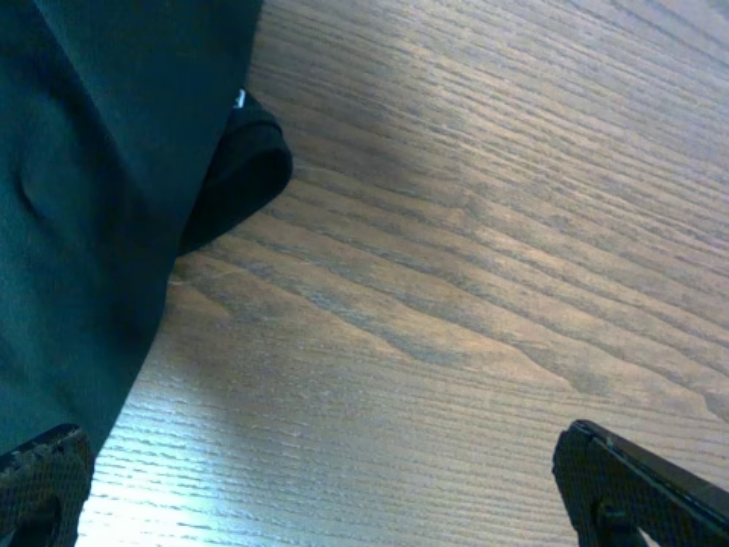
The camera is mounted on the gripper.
Which has the lower depth value, the spot at pixel (621, 37) or the spot at pixel (58, 152)?
Answer:
spot at pixel (58, 152)
Could you work out the distance between the spot at pixel (331, 236) and the spot at pixel (518, 357) (mm)? Digits only.
Answer:
103
Tell me how far into the scene the spot at pixel (451, 268) sits, measured from the camera. Answer in mm. Digits only.
Answer:
226
I need the actual distance from the spot at pixel (354, 470) to the spot at pixel (58, 152), not the on-screen one. Answer in mm. Digits only.
Answer:
162
For this photo, is the spot at pixel (354, 470) or the spot at pixel (84, 190) closer to the camera?
Answer:
spot at pixel (84, 190)
Estimate depth: the spot at pixel (331, 236). Answer in mm. Digits only.
Answer:
210
